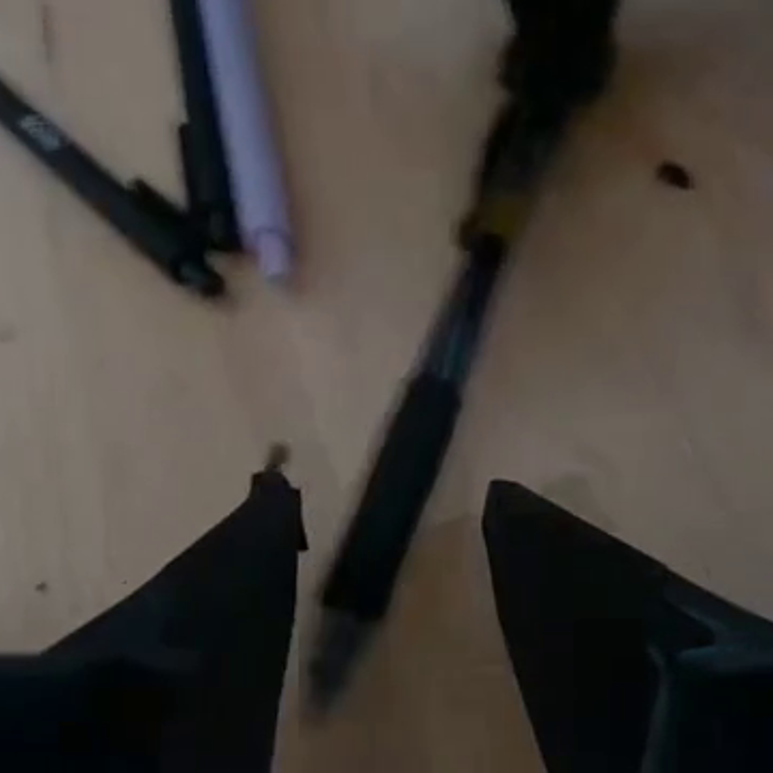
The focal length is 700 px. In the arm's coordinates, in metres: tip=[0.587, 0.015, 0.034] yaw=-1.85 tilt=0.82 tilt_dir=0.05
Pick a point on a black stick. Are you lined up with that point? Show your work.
Black stick: at (65, 166)
Where the gripper would land if it went straight down: (425, 535)
Gap right in the picture ≈ -0.085 m
Gap up in the picture ≈ 0.097 m
Picture right, in the arm's axes = (cos(yaw), sin(yaw)) = (cos(-1.85), sin(-1.85)) = (-0.276, -0.961)
Picture up, in the arm's axes = (-sin(yaw), cos(yaw)) = (0.961, -0.276)
Move = gap right * picture right + gap up * picture up = -0.085 * (-0.276, -0.961) + 0.097 * (0.961, -0.276) = (0.117, 0.055) m
Goal = tip + move = (0.587, 0.015) + (0.117, 0.055) = (0.704, 0.070) m
Length of the move = sqrt(0.117^2 + 0.055^2) = 0.129 m
Lined up (within 0.02 m)? 0.129 >= 0.02, so no
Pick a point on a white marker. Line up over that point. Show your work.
White marker: at (243, 132)
Where the gripper would land if it went straight down: (425, 535)
Gap right in the picture ≈ -0.036 m
Gap up in the picture ≈ 0.095 m
Picture right, in the arm's axes = (cos(yaw), sin(yaw)) = (cos(-1.85), sin(-1.85)) = (-0.276, -0.961)
Picture up, in the arm's axes = (-sin(yaw), cos(yaw)) = (0.961, -0.276)
Move = gap right * picture right + gap up * picture up = -0.036 * (-0.276, -0.961) + 0.095 * (0.961, -0.276) = (0.101, 0.008) m
Goal = tip + move = (0.587, 0.015) + (0.101, 0.008) = (0.688, 0.023) m
Length of the move = sqrt(0.101^2 + 0.008^2) = 0.101 m
Lined up before moving (within 0.02 m)? 0.101 >= 0.02, so no
